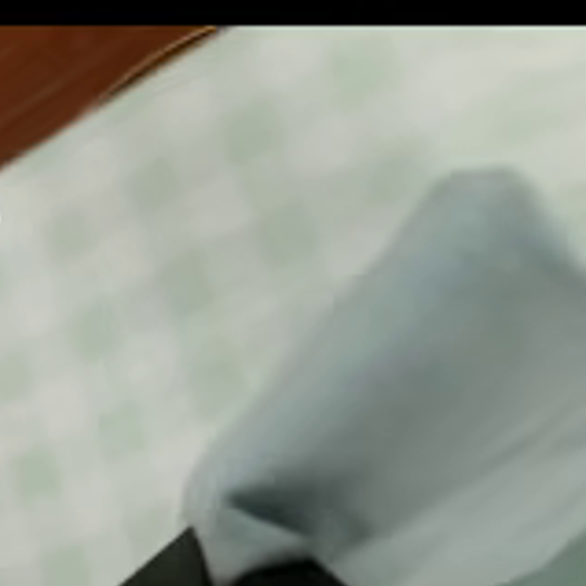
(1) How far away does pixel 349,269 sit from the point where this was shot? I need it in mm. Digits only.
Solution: 563
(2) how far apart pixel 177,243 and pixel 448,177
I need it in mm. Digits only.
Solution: 193
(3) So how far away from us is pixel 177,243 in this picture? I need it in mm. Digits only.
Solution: 608
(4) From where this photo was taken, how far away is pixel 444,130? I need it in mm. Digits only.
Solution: 556
